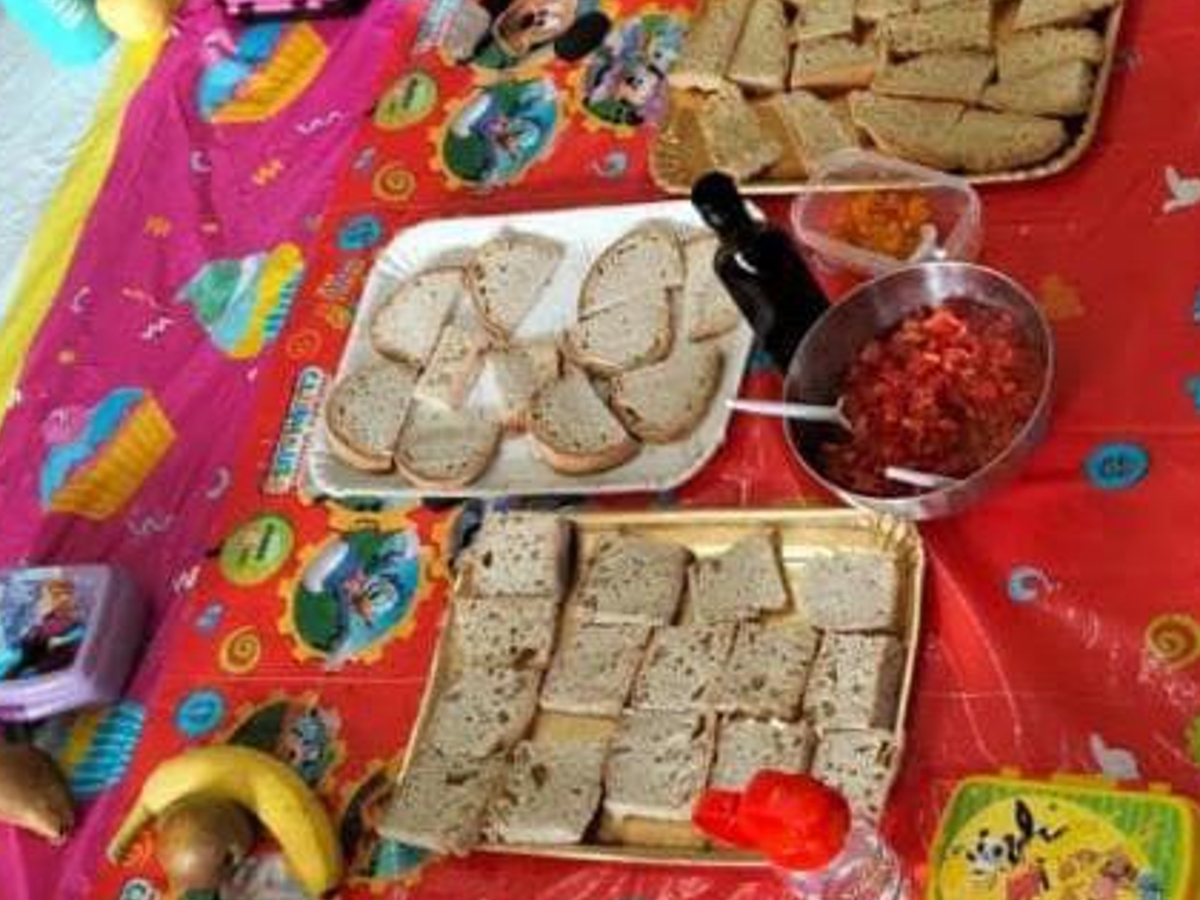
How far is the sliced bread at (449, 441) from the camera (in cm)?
142.8
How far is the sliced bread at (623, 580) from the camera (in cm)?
127.8
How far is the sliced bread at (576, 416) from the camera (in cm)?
137.3
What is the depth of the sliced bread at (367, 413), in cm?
146.3
